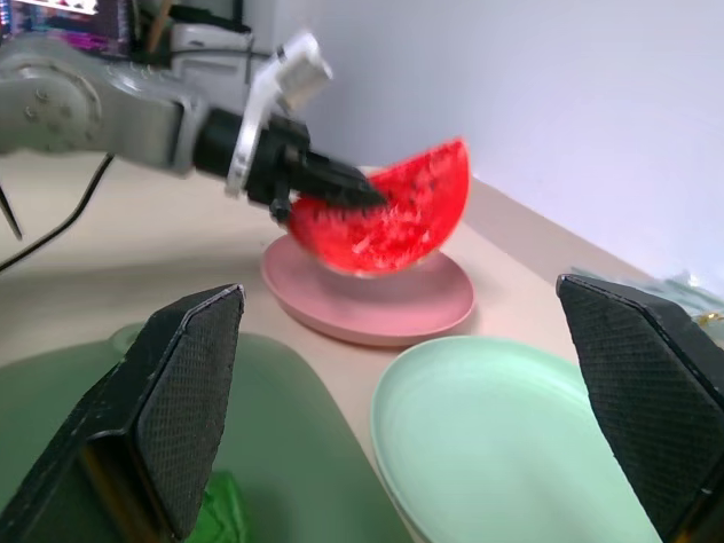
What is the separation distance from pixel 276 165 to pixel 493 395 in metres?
0.221

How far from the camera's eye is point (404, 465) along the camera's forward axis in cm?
25.3

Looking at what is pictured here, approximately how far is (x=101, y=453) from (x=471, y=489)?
23.4 cm

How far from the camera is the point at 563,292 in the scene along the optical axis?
0.328 ft

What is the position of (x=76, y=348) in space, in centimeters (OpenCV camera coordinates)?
(-18.4, 5.0, 28.7)

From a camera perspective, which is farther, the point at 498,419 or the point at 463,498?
the point at 498,419

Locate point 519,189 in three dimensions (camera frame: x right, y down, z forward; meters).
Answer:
(0.269, -0.140, 0.778)

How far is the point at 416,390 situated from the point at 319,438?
0.266 feet

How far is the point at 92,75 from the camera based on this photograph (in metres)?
0.257

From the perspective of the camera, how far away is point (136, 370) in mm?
64

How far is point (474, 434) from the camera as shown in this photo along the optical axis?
11.27 inches

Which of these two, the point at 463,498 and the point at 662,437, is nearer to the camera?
the point at 662,437

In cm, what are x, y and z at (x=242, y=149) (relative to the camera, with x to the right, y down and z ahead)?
(-7.9, -8.0, 29.6)

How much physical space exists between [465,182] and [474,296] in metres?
0.110

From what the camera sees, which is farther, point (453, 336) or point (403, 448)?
point (453, 336)

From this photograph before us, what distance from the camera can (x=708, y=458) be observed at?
0.061 metres

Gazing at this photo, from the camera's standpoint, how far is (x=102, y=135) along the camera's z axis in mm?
276

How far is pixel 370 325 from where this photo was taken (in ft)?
1.201

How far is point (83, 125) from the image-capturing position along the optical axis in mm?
265

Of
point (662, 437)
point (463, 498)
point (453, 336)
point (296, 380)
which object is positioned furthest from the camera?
point (453, 336)

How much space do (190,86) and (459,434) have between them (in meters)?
0.290

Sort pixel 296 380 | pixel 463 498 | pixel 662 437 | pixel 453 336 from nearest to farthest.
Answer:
pixel 662 437 → pixel 463 498 → pixel 296 380 → pixel 453 336
